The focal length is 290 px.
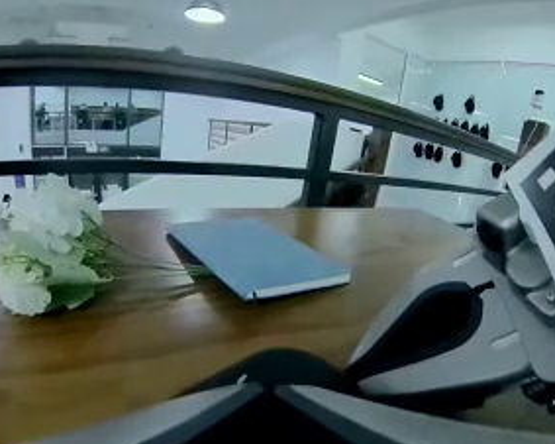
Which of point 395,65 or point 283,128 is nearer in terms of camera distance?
point 283,128

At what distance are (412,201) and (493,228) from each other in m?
4.181

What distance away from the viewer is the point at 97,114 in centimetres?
460.1

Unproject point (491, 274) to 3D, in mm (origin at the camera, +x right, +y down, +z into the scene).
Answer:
(114, 26, 138)

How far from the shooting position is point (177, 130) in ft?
16.241

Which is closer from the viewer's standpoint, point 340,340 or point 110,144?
point 340,340

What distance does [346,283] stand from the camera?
0.328 metres

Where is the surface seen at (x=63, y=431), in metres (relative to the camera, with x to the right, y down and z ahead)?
(-0.113, 0.110, 0.114)

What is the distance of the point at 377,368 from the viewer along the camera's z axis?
15.6cm

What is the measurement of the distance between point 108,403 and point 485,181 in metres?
4.343

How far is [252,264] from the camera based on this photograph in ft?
0.995

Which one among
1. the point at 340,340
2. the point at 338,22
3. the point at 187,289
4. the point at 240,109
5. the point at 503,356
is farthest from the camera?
the point at 240,109

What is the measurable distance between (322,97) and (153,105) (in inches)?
198.73

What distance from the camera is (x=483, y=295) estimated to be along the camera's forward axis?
134 mm

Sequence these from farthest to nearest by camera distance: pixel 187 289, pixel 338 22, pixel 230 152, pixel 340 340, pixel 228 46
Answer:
pixel 228 46 → pixel 338 22 → pixel 230 152 → pixel 187 289 → pixel 340 340

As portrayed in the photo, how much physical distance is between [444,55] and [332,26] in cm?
169.3

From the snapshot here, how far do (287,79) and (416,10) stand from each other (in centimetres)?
297.2

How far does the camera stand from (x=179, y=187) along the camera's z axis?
6.472ft

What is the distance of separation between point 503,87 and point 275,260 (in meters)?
4.310

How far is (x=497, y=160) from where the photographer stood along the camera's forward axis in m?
1.263

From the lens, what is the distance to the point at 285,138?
230.1 cm

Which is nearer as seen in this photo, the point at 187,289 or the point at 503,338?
the point at 503,338

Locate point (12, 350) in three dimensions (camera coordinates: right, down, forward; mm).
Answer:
(-184, 88, 151)
